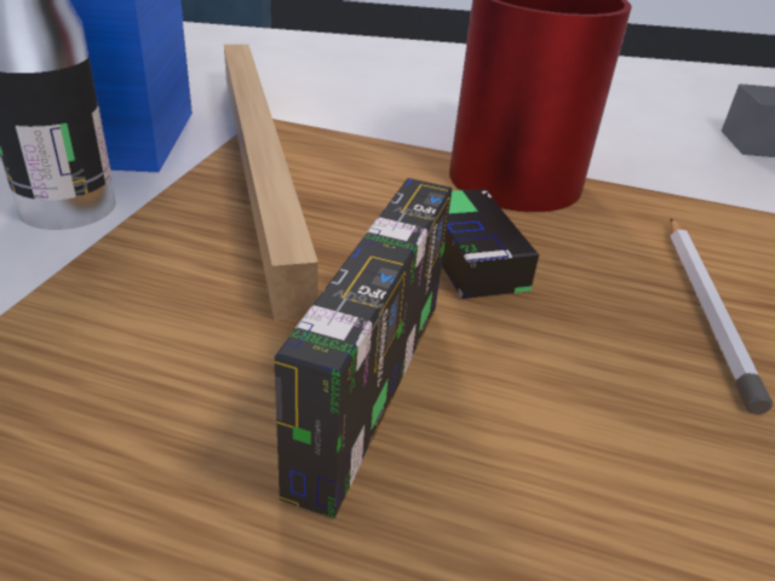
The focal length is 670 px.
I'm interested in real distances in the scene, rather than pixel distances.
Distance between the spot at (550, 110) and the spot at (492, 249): 3 inches
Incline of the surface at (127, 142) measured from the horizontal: 90°
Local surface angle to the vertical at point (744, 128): 0°
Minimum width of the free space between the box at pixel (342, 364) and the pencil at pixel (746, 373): 4 inches
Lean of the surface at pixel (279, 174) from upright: 90°
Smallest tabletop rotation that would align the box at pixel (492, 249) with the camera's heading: 19°
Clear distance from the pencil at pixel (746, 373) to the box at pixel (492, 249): 3 inches
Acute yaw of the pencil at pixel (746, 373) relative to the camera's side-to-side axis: 84°
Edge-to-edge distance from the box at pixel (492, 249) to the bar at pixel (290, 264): 2 inches
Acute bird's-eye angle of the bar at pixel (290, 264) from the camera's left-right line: 75°
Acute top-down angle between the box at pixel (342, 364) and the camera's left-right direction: 71°
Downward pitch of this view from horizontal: 36°
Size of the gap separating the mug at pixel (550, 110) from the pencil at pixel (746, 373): 2 inches
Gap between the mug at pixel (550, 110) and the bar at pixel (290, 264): 4 inches
